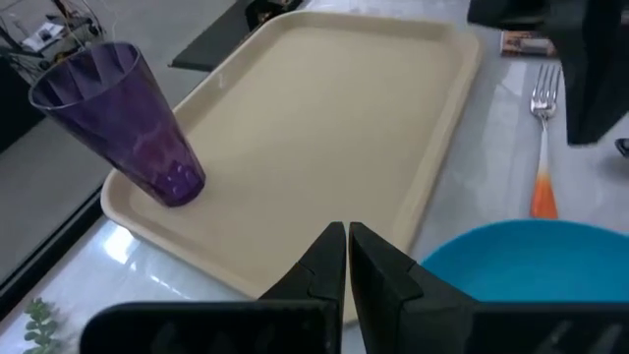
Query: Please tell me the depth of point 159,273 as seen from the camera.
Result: 33.3 cm.
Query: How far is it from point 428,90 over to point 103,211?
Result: 42.8 cm.
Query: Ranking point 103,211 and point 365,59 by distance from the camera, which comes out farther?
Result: Point 365,59.
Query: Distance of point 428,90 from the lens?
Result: 41.8 cm.
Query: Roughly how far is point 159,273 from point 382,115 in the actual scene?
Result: 31.9 cm.
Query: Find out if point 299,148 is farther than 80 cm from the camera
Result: No.
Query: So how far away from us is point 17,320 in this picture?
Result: 31.7 cm.
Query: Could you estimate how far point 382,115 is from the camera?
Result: 41.0 cm.
